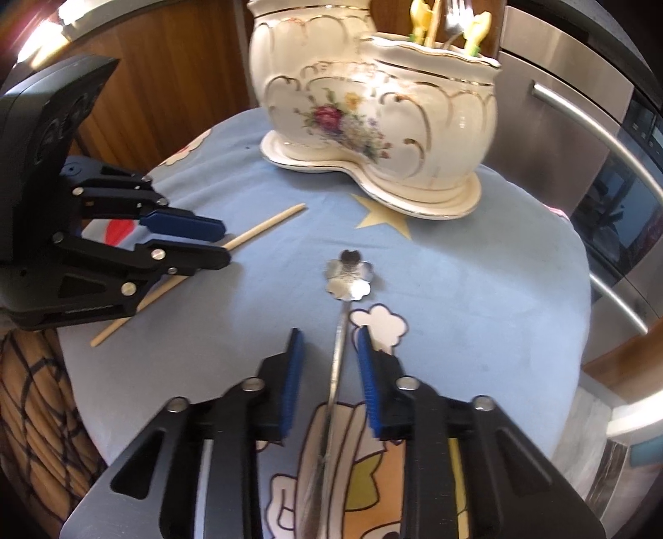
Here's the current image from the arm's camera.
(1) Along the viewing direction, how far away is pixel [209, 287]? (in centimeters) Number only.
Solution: 14.5
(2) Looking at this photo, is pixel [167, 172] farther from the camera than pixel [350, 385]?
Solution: Yep
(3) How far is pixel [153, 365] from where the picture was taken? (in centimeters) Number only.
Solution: 11.7
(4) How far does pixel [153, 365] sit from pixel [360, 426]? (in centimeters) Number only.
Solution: 12.1
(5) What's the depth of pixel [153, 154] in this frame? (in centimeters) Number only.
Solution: 34.9
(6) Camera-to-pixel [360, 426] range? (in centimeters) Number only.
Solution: 10.4
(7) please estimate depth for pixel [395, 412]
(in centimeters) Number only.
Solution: 7.0
